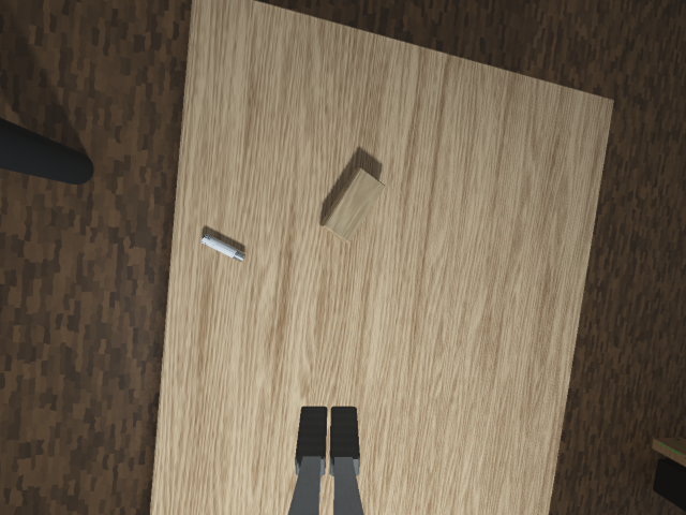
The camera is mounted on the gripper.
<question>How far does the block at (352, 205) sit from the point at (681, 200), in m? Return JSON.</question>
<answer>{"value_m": 1.91}</answer>
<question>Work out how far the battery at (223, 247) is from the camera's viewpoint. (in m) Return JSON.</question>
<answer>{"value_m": 0.37}</answer>
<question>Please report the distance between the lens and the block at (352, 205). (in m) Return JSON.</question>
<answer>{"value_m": 0.39}</answer>
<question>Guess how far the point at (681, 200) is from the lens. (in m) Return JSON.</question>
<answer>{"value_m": 1.59}</answer>
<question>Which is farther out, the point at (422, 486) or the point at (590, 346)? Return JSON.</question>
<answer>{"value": "point at (590, 346)"}</answer>
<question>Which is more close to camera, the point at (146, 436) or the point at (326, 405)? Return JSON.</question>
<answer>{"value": "point at (326, 405)"}</answer>
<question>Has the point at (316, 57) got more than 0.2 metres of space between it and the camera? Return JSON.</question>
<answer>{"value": true}</answer>
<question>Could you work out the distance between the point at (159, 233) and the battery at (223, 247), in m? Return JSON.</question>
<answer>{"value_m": 0.80}</answer>
